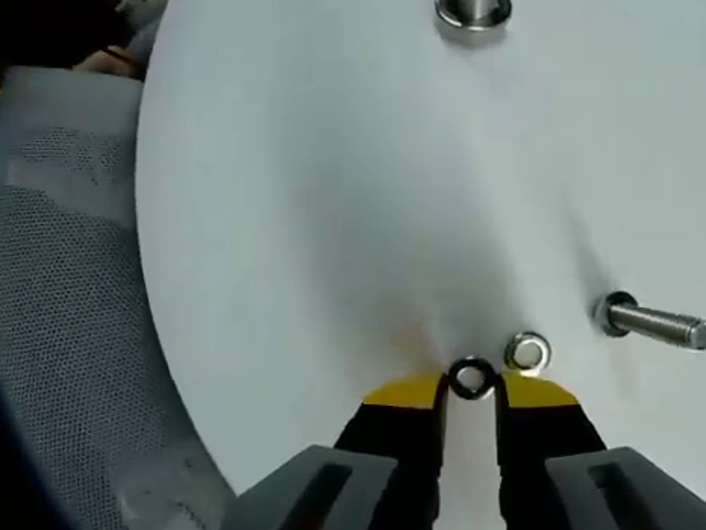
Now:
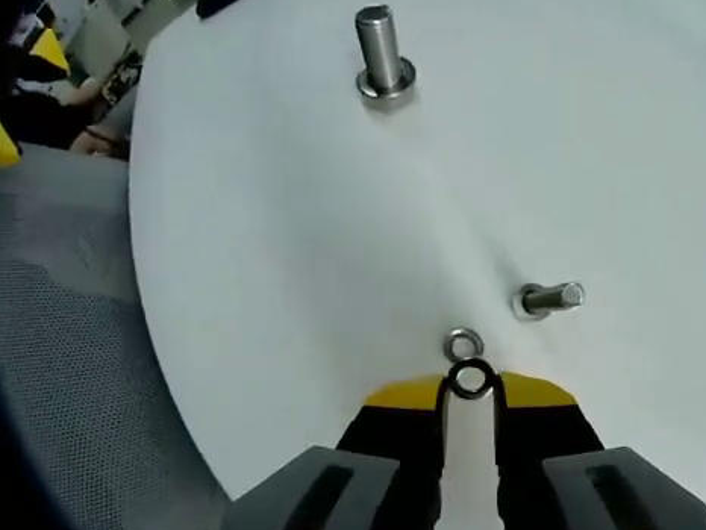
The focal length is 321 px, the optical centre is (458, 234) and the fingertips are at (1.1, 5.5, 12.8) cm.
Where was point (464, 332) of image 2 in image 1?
[533, 338]
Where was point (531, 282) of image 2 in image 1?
[617, 291]
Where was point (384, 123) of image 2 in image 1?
[462, 62]
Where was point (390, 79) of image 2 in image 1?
[479, 9]
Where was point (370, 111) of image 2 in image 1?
[448, 44]
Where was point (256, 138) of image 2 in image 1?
[297, 60]
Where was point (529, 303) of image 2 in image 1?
[616, 319]
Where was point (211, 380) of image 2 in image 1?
[208, 352]
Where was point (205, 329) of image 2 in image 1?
[205, 291]
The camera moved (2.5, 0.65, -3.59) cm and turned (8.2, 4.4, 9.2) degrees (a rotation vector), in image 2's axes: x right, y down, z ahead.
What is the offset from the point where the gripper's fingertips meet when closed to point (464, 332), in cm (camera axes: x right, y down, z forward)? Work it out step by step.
In image 1: (533, 338)
Lens distortion: small
With the camera's turn undone = (533, 338) rotated by (-8.2, -4.4, -9.2) degrees = (531, 377)
Disparity in x = 531 - 464 = 67 px
Pixels from centre = 531 - 458 = 73 px
Depth = (focal length * move right - pixels from centre * move ahead) / disparity = (321 * 2.5 - 73 * (-3.59)) / 67 = (802.5 - (-262.07)) / 67 = 1064.57 / 67 = 15.9 cm
Right of the camera ≈ 0.3 cm
Down from the camera ≈ 5.0 cm
Offset = (right, down, depth) - fingertips = (0.3, 5.0, 15.9) - (1.1, 5.5, 12.8) = (-0.8, -0.5, 3.1) cm
Between the fingers? no
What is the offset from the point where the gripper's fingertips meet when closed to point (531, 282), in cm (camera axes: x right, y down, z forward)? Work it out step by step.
In image 1: (617, 291)
Lens distortion: too large to triangulate
Depth ≈ 16.0 cm
Right of the camera = (x - centre x) * depth / focal length = (531 - 458) * 16.0 / 321 = 3.6 cm
Down from the camera = (y - centre y) * depth / focal length = (282 - 234) * 16.0 / 321 = 2.4 cm
Offset = (right, down, depth) - fingertips = (3.6, 2.4, 16.0) - (1.1, 5.5, 12.8) = (2.5, -3.1, 3.2) cm
Between the fingers? no
